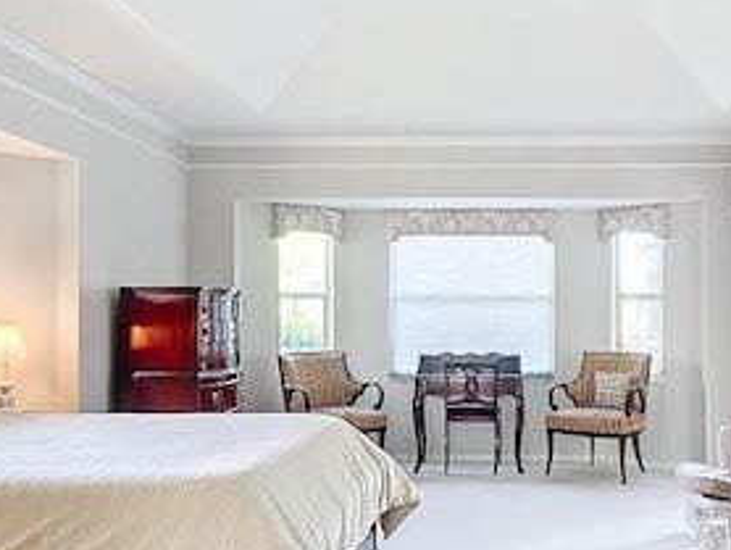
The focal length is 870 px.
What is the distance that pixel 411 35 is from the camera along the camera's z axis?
18.8 ft

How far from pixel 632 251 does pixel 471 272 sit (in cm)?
141

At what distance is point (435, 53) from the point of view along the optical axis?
5817mm

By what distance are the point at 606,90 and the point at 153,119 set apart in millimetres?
3153

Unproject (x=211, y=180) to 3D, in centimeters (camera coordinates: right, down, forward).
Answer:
(-115, -72, 703)

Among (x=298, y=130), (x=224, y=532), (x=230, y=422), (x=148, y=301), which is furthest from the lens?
(x=298, y=130)

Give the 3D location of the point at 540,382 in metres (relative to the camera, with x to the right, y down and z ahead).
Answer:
(1.54, 0.94, 7.40)

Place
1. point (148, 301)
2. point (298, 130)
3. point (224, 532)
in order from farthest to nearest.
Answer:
point (298, 130)
point (148, 301)
point (224, 532)

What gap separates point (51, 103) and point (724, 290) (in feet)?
15.4

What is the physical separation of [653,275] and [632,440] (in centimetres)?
141

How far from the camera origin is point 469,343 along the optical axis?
7649 mm

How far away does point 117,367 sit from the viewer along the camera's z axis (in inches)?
225

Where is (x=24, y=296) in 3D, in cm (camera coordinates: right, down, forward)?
(-191, 13, 532)

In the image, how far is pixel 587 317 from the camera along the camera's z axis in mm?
7335

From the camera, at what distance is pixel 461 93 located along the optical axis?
609 cm

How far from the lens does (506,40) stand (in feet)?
18.7

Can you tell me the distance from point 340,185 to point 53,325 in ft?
8.11

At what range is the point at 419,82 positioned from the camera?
238 inches

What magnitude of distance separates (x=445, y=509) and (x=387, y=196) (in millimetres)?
2550

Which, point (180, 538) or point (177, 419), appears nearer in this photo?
point (180, 538)

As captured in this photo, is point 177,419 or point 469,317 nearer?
point 177,419

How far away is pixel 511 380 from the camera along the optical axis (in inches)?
275
